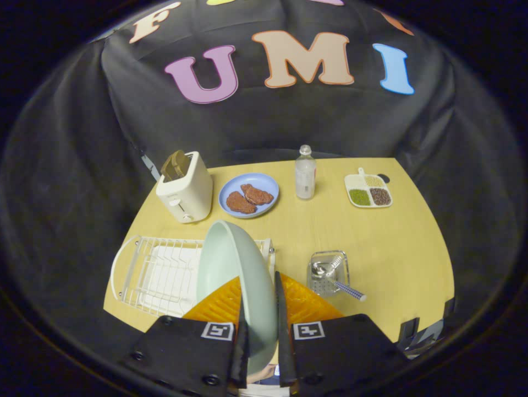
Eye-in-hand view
Query: Tell me how far into the scene the surface at [388, 217] sits, measured from the camera.
Result: 45.3 cm.
Query: Which of the yellow table located at [404, 254] or the divided tray located at [368, 191] is the shorter distance from the camera?
Result: The yellow table.
Query: Checking: how far is the surface at [169, 317] from my camera right now?
Result: 6.1 cm.
